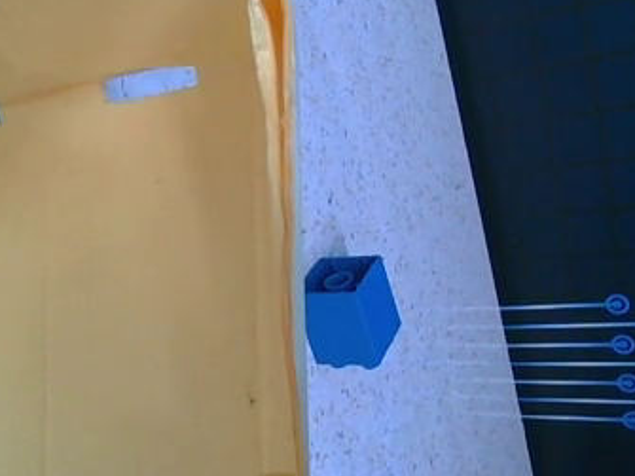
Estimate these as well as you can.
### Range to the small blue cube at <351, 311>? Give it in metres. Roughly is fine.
0.32 metres

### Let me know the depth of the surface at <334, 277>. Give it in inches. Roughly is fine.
13 inches

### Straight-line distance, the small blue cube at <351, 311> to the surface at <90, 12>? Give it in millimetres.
221 millimetres

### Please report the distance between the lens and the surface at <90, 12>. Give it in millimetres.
112 millimetres

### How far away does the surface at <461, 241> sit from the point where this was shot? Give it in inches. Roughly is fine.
21 inches

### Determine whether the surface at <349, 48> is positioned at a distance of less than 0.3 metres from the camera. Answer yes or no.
no

